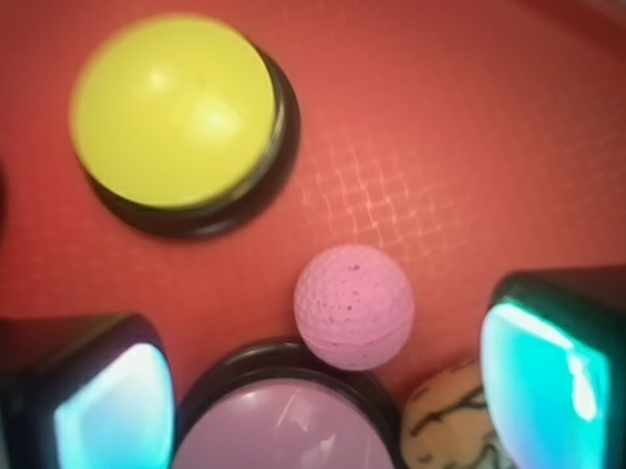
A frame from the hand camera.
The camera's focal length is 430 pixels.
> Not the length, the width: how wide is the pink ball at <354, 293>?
3.8 cm
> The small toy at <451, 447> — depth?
12.6 cm
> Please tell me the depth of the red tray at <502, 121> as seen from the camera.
18.4 cm
